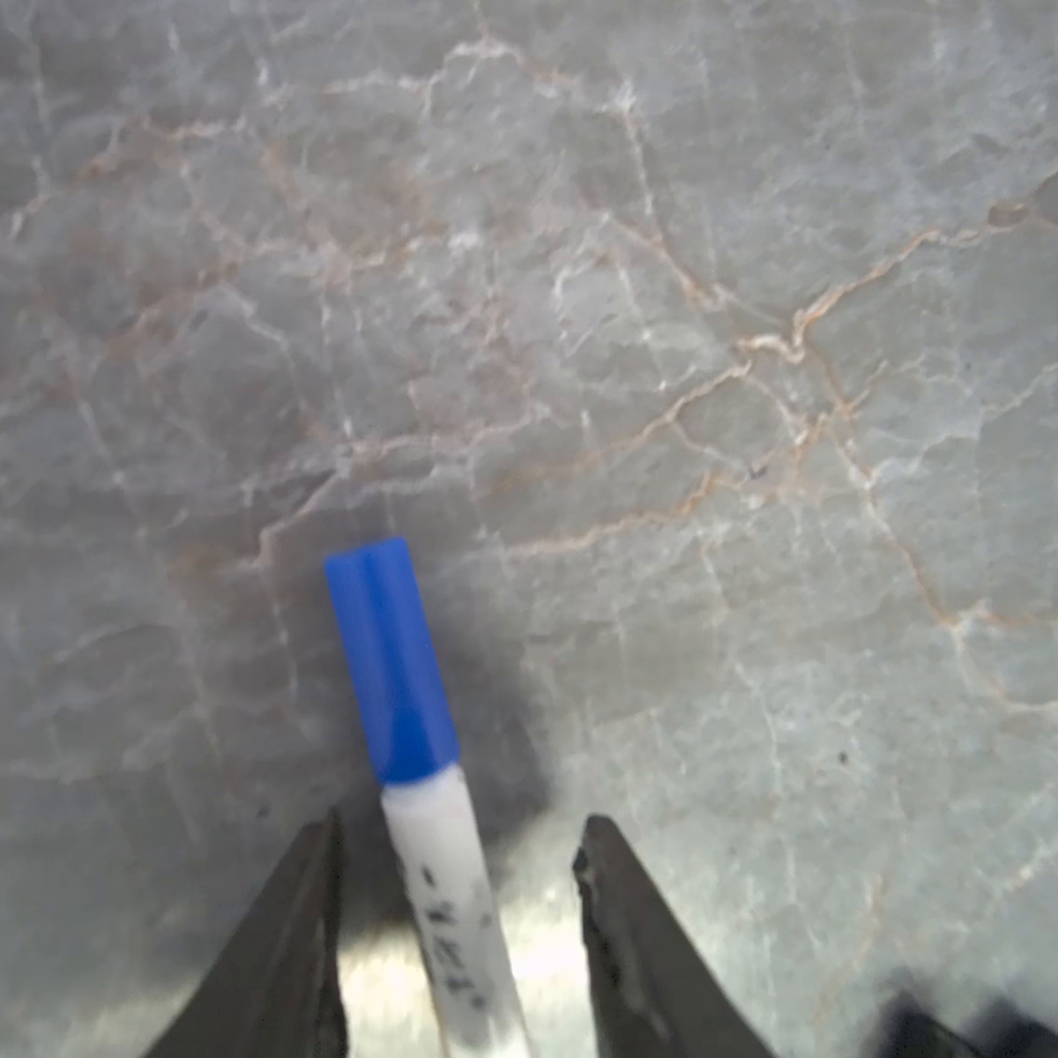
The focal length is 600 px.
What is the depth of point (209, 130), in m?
0.095
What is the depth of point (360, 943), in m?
0.101
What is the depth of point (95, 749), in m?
0.093
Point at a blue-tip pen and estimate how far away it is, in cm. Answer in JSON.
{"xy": [373, 582], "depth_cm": 8.9}
